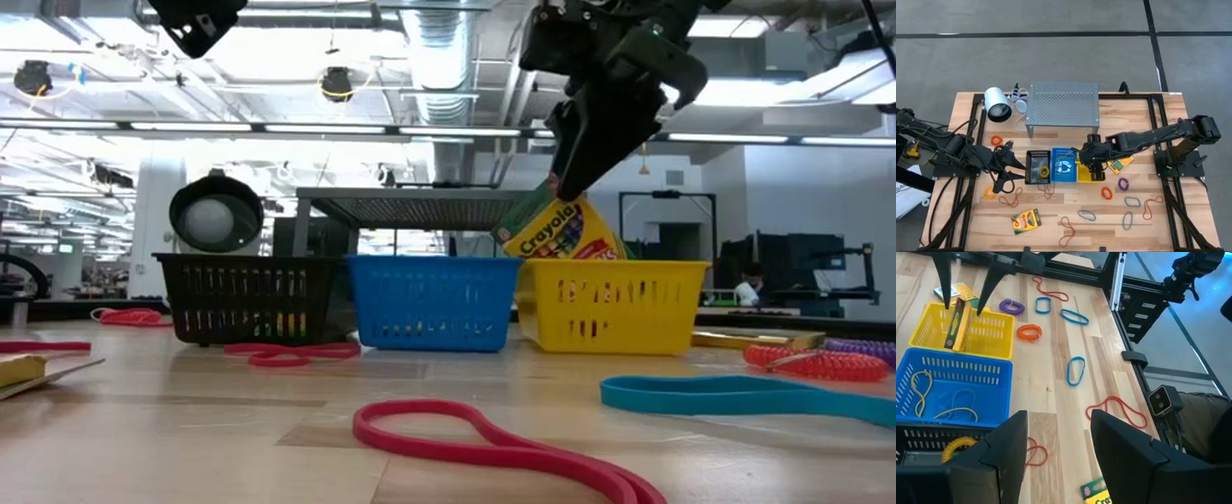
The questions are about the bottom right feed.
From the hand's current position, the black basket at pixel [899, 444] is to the left.
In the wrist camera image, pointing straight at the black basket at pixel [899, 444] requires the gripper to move down.
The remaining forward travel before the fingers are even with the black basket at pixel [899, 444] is 14 cm.
